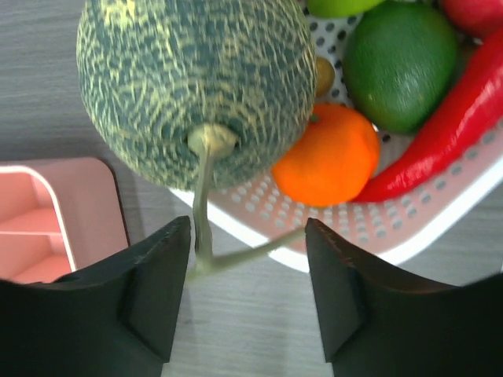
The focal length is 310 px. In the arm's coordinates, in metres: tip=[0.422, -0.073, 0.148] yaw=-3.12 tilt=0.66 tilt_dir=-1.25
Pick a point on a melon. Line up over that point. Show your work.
Melon: pixel (196, 78)
Spot straight below the gripper: (283, 173)
Offset right in the picture ≈ -0.012 m
Offset up in the picture ≈ 0.064 m
Picture right, in the arm's axes = (cos(yaw), sin(yaw)) = (cos(-3.12), sin(-3.12)) = (-1.000, -0.022)
Picture up, in the arm's axes = (-sin(yaw), cos(yaw)) = (0.022, -1.000)
Move = offset right · picture right + offset up · picture up = -0.012 · (-1.000, -0.022) + 0.064 · (0.022, -1.000) = (0.013, -0.064) m
Goal = tip + move = (0.422, -0.073) + (0.013, -0.064) = (0.435, -0.137) m
Distance to move = √(0.013² + (-0.064)²) = 0.065 m
Already lined up (within 0.02 m)? 0.065 ≥ 0.02, so no
